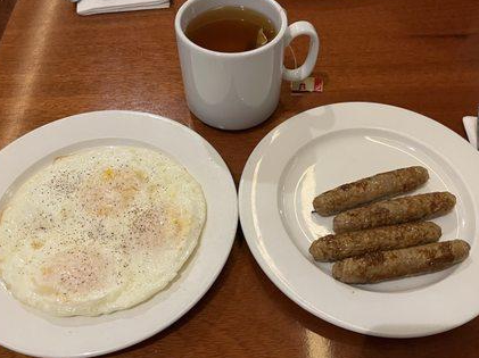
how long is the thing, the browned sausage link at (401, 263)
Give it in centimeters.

I make the browned sausage link at (401, 263) about 9.7 cm.

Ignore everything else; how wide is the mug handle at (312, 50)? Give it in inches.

Approximately 1.1 in.

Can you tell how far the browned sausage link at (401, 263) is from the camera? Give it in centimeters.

The browned sausage link at (401, 263) sits about 45.0 cm away.

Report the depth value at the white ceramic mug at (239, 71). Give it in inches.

Approximately 19.4 in.

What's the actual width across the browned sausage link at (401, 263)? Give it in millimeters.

Roughly 20 mm.

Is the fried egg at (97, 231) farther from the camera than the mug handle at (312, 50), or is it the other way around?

That's the mug handle.

